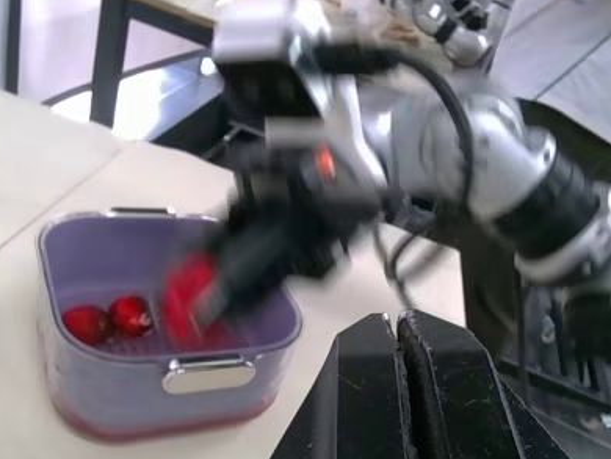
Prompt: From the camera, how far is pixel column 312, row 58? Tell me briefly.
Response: 26.6 centimetres from the camera.

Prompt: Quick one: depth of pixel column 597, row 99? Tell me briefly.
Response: Pixel column 597, row 99 sits about 96.2 centimetres away.

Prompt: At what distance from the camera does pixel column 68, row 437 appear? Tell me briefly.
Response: That's 34.8 centimetres.

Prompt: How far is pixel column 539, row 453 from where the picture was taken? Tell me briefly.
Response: It's 6.1 centimetres away.

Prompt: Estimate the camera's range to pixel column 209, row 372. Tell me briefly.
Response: 32.9 centimetres from the camera.

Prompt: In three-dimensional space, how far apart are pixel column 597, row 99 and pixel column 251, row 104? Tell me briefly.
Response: The distance is about 85.0 centimetres.

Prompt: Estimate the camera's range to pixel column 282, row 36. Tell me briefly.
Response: Its depth is about 25.3 centimetres.

